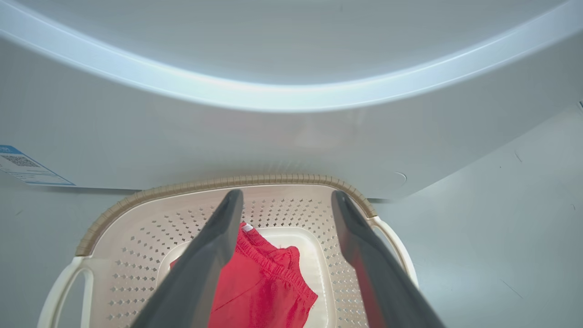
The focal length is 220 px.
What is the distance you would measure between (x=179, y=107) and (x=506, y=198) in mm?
679

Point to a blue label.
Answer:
(23,166)

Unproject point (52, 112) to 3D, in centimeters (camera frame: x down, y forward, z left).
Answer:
(-5.3, 16.8, 19.3)

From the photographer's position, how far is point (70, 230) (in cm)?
28.7

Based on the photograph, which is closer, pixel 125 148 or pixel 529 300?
pixel 125 148

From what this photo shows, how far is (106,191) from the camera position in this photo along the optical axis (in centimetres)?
31.7

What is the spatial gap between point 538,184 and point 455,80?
642mm

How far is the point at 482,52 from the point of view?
0.15 metres

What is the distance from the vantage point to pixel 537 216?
0.49 m

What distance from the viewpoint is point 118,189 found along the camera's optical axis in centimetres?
31.5

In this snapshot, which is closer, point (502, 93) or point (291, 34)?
point (291, 34)

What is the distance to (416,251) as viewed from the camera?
0.39m

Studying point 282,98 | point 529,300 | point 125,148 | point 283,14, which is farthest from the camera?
point 529,300

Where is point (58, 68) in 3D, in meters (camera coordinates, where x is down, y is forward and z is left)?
(-0.071, 0.133, 0.150)

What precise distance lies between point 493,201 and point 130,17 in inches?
26.44

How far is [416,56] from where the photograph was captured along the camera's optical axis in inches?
6.02

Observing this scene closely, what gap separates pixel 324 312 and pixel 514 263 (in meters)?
0.42

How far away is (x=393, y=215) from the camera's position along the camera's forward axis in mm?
405
